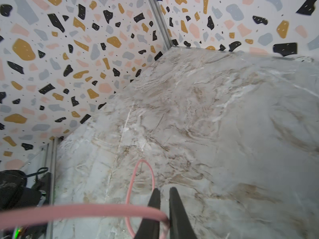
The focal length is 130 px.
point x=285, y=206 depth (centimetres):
18.5
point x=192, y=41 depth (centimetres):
61.6
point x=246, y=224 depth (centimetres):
19.4
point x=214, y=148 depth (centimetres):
28.2
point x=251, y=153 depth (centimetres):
24.4
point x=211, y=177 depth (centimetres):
25.2
